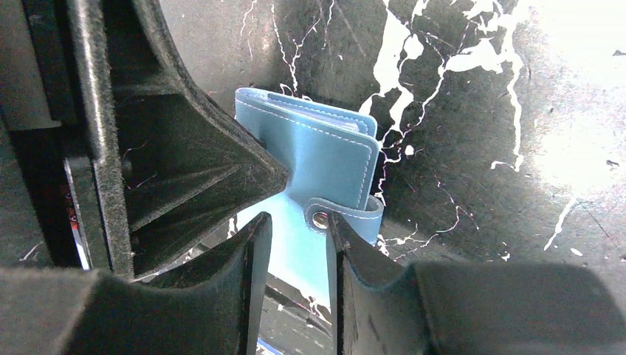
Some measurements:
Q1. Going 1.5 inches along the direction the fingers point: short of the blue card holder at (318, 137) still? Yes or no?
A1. No

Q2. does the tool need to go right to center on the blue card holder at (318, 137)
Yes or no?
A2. Yes

